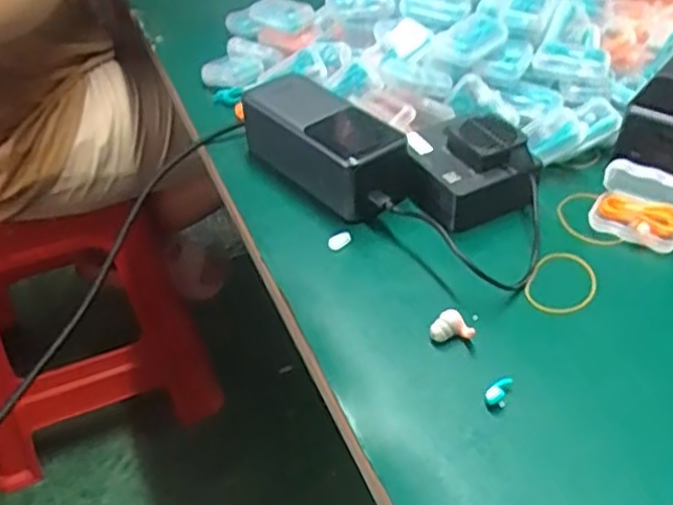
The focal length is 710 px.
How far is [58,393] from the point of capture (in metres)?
1.084

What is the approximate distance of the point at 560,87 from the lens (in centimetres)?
54.2

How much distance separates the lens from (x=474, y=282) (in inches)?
16.91

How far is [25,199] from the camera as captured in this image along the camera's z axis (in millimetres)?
815

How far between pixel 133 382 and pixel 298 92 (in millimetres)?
768

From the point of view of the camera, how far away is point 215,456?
1.151 meters

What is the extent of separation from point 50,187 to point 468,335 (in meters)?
0.595

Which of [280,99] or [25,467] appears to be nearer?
[280,99]

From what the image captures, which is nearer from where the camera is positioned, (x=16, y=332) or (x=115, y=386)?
(x=115, y=386)

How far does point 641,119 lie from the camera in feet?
1.605

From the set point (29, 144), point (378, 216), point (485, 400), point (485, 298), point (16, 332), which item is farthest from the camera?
point (16, 332)

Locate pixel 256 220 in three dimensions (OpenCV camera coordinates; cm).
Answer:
(-5.3, -2.1, 47.4)

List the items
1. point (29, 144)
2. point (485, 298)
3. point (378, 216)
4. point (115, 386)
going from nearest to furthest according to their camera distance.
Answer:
1. point (485, 298)
2. point (378, 216)
3. point (29, 144)
4. point (115, 386)

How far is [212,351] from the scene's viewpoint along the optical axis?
3.860 feet

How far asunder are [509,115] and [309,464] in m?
0.766

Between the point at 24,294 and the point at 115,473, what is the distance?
41.8 cm

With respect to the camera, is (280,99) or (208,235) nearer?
(280,99)

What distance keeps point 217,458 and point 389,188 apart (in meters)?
0.809

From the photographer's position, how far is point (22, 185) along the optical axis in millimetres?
789

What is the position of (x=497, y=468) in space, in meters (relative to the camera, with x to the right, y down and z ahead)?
(0.076, 0.102, 0.335)

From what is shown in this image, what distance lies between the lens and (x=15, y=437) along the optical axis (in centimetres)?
111.7

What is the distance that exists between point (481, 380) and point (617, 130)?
0.234 m

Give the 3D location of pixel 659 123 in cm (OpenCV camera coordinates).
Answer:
(21.9, -8.8, 48.3)
